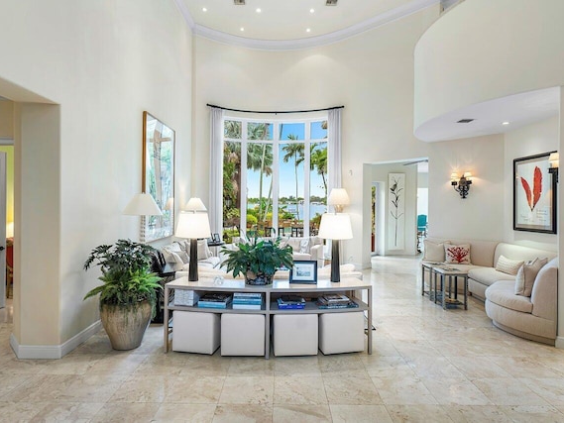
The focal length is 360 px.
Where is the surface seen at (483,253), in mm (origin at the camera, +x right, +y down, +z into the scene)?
(3818, 790, 7059)

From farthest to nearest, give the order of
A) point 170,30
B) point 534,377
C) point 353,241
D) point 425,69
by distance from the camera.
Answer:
point 353,241
point 170,30
point 425,69
point 534,377

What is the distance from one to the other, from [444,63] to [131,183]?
4971 mm

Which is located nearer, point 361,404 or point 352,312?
point 361,404

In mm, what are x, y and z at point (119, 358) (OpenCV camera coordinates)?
(-1665, 1500, 3657)

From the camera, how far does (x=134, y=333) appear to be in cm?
386

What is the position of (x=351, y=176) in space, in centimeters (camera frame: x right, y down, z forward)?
(175, -88, 928)

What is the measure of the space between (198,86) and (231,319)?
276 inches

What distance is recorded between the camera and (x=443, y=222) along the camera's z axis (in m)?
7.92

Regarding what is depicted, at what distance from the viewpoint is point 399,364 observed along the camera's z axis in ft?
12.0

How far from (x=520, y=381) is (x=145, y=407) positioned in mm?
3248

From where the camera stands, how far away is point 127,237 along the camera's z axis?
203 inches

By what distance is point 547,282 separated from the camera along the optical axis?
4217mm

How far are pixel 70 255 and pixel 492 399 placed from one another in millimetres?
4159

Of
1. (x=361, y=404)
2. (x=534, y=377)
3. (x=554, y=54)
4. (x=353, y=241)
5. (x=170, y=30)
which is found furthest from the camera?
(x=353, y=241)

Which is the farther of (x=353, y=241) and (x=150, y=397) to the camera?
(x=353, y=241)

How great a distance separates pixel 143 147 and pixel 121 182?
0.95 m

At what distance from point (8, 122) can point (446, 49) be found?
20.6ft

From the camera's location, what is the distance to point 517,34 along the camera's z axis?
175 inches

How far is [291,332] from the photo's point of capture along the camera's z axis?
3716 millimetres

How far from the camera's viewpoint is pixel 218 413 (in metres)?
2.70

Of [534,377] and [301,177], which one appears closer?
[534,377]

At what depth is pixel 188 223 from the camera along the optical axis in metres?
4.06
